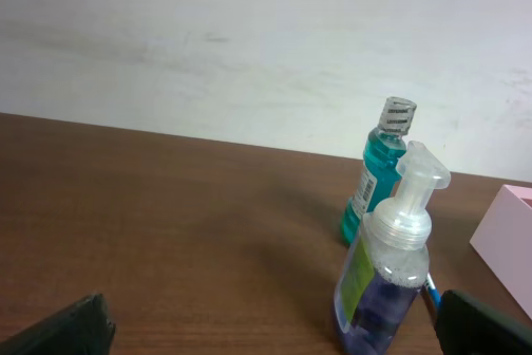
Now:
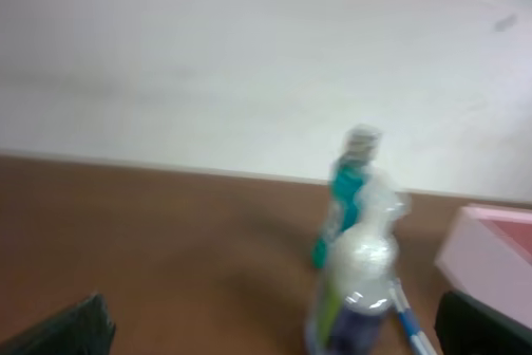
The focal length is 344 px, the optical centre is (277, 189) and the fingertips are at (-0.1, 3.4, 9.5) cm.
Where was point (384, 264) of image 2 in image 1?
[421, 237]
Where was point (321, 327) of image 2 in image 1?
[350, 299]
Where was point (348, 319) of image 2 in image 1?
[377, 293]
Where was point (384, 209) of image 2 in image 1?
[426, 179]
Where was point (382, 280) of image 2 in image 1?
[421, 253]
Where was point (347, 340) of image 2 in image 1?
[375, 314]
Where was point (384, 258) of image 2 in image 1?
[421, 231]
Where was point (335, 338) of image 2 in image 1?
[362, 312]
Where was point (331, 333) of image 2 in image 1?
[359, 306]
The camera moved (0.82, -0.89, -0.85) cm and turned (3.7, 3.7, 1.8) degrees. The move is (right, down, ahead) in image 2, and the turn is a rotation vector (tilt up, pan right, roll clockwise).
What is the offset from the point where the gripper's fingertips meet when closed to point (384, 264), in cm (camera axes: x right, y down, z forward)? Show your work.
In image 1: (421, 237)
Lens distortion: small
With the camera's turn undone = (421, 237) rotated by (-3.7, -3.7, -1.8) degrees = (399, 254)
Parallax in x = 399 - 384 = 15 px
Pixels from centre = 399 - 277 = 122 px
Depth = (focal length · move right - pixels from centre · move ahead) / parallax = (344 · 0.82 - 122 · (-0.85)) / 15 = (282.08 - (-103.7)) / 15 = 385.78 / 15 = 25.7 cm
Right of the camera = (x - centre x) · depth / focal length = (384 - 277) · 25.7 / 344 = 8.0 cm
Down from the camera = (y - centre y) · depth / focal length = (264 - 189) · 25.7 / 344 = 5.6 cm
From the fingertips = (right, down, depth) - fingertips = (8.0, 5.6, 25.7) - (-0.1, 3.4, 9.5) = (8.1, 2.2, 16.2) cm
Between the fingers? no
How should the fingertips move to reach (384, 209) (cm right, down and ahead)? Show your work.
In image 1: (426, 179)
Lens distortion: small
With the camera's turn undone = (426, 179) rotated by (-3.7, -3.7, -1.8) degrees = (400, 197)
Parallax in x = 400 - 384 = 16 px
Pixels from centre = 400 - 277 = 123 px
Depth = (focal length · move right - pixels from centre · move ahead) / parallax = (344 · 0.82 - 123 · (-0.85)) / 16 = (282.08 - (-104.55)) / 16 = 386.63 / 16 = 24.2 cm
Right of the camera = (x - centre x) · depth / focal length = (384 - 277) · 24.2 / 344 = 7.5 cm
Down from the camera = (y - centre y) · depth / focal length = (209 - 189) · 24.2 / 344 = 1.4 cm
From the fingertips = (right, down, depth) - fingertips = (7.5, 1.4, 24.2) - (-0.1, 3.4, 9.5) = (7.6, -2.0, 14.7) cm
Between the fingers? no
